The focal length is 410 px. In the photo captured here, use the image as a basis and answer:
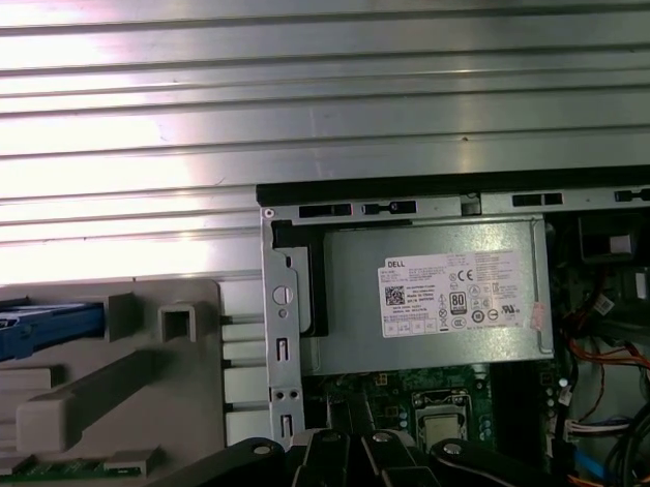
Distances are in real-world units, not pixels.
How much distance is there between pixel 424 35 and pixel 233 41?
18.2 cm

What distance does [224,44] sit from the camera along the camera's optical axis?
385 mm

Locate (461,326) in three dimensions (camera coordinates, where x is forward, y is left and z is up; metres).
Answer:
(0.219, -0.073, -0.045)

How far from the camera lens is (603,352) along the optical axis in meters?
0.341

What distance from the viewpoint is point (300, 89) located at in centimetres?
38.5

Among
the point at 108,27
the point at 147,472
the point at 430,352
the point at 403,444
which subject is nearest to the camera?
the point at 403,444

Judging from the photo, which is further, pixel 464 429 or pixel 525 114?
pixel 525 114

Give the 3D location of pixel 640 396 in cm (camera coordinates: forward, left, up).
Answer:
(35.2, -27.5, -13.4)

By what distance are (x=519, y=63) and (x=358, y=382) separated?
335mm

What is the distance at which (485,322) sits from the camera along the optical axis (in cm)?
22.0

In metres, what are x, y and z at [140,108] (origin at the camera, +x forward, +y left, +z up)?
(0.381, 0.173, 0.127)

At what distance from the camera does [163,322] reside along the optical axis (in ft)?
1.073

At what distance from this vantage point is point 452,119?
38.8cm

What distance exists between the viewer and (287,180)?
0.381 metres

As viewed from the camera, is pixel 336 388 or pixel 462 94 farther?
pixel 462 94

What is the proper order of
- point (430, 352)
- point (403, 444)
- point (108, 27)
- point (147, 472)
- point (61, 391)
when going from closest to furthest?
point (403, 444)
point (430, 352)
point (61, 391)
point (147, 472)
point (108, 27)

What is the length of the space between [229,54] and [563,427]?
1.444 feet

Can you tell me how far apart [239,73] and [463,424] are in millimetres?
376

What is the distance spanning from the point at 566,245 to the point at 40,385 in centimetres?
42.2

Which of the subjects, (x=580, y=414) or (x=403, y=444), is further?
(x=580, y=414)

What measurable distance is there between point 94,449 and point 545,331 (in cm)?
37.7

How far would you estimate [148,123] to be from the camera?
0.380 m

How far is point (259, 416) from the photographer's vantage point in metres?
0.368
